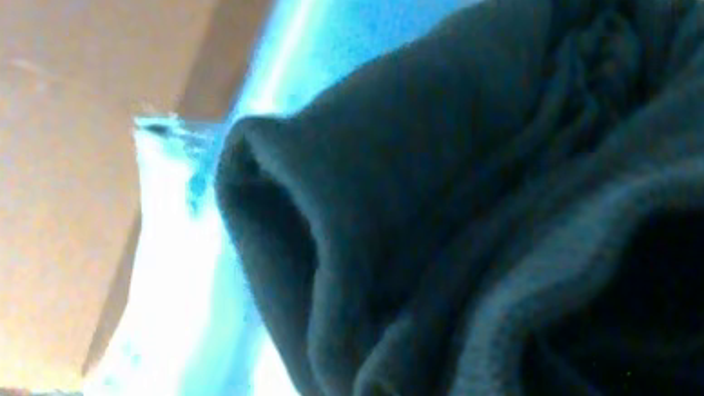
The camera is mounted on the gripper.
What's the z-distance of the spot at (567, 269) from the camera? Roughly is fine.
Roughly 3 inches

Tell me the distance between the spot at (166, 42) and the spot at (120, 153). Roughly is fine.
Roughly 6 inches

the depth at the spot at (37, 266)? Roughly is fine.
Roughly 31 inches

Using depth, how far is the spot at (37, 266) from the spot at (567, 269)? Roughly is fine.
Roughly 33 inches

